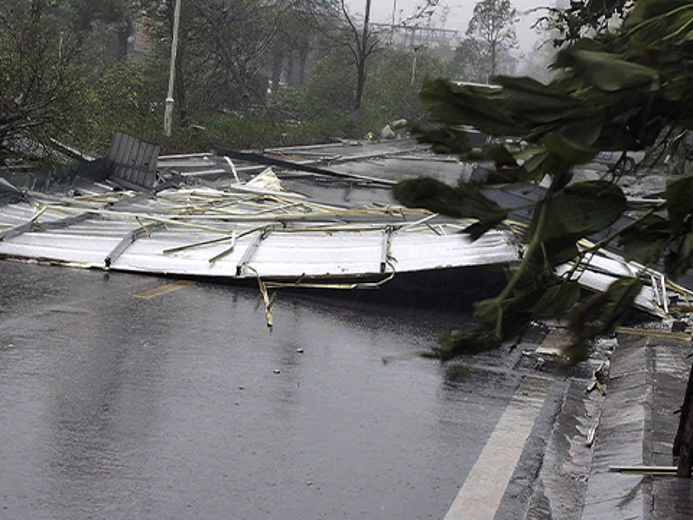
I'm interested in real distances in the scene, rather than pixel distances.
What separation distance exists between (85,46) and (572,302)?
1644 inches

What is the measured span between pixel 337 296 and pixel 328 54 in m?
64.6

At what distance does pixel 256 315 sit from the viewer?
1297 centimetres

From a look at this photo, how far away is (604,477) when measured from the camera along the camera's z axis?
7.32 meters

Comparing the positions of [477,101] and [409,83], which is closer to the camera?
[477,101]

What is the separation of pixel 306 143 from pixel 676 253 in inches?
1844

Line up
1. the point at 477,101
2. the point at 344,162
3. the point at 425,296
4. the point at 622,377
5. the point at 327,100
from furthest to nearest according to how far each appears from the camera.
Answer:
1. the point at 327,100
2. the point at 344,162
3. the point at 425,296
4. the point at 622,377
5. the point at 477,101

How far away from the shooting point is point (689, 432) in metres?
6.95

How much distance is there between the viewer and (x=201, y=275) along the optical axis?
14.5 meters

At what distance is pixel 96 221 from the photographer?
16834mm

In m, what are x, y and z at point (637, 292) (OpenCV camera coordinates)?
(0.91, 0.10, 3.73)

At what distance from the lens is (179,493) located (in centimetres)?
702

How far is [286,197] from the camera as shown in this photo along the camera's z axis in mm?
19545

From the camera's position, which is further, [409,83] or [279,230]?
[409,83]

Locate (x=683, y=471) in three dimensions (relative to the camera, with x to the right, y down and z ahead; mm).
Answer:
(1985, 1246, 7033)

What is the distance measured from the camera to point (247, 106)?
51.6 metres

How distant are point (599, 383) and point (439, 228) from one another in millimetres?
5380

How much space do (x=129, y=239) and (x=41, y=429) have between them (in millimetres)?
7840

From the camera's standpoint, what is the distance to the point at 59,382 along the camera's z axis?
9435 mm

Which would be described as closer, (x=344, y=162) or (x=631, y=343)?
(x=631, y=343)

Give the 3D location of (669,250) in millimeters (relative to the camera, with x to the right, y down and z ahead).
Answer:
(1028, -30, 3808)

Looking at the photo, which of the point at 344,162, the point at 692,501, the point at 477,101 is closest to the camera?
the point at 477,101

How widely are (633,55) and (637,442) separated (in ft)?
17.2
